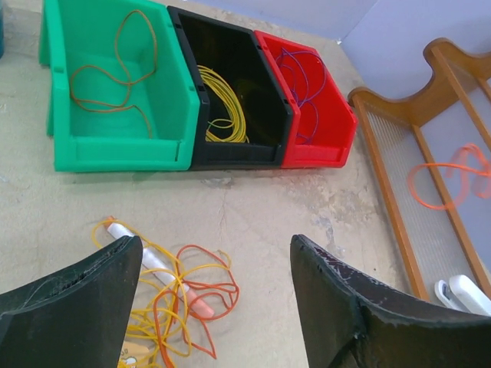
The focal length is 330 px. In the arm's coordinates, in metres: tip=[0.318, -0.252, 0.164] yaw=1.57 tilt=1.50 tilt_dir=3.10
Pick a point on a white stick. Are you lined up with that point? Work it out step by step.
White stick: at (150, 261)
Going straight down, the gripper lands at: (130, 325)
Error right in the picture ~ 0.006 m
Error up in the picture ~ 0.052 m
Picture right, in the arm's axes = (cos(yaw), sin(yaw)) = (cos(1.57), sin(1.57)) = (0.001, 1.000)
Picture up, in the arm's axes = (-sin(yaw), cos(yaw)) = (-1.000, 0.001)
Move = error right * picture right + error up * picture up = 0.006 * (0.001, 1.000) + 0.052 * (-1.000, 0.001) = (-0.052, 0.006) m
New position = tip + move = (0.318, -0.252) + (-0.052, 0.006) = (0.266, -0.246) m
Length of the move = sqrt((-0.052)**2 + 0.006**2) = 0.052 m
Lined up (within 0.02 m)? 0.052 >= 0.02, so no
